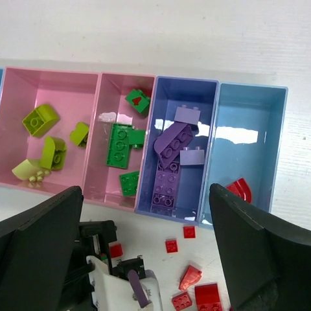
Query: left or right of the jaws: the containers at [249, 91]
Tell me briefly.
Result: Looks like right.
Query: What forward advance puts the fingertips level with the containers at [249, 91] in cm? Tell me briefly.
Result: 17.1 centimetres ahead.
